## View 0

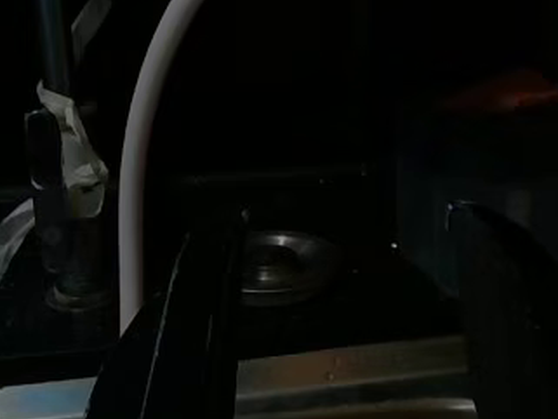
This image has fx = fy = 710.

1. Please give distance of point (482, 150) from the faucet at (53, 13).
Around 0.225 meters
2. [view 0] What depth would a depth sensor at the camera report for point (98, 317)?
Around 0.386 meters
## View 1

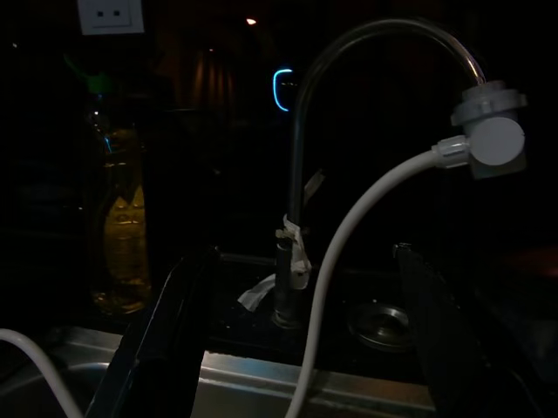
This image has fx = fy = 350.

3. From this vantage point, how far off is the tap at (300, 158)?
Around 0.326 meters
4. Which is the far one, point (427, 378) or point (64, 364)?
Point (64, 364)
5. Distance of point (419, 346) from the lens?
Around 0.086 meters
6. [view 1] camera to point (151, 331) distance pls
Around 0.068 meters
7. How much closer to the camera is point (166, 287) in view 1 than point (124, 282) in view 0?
0.254 meters
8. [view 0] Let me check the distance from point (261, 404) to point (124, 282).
Around 0.093 meters
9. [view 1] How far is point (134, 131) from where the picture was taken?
Around 0.373 meters
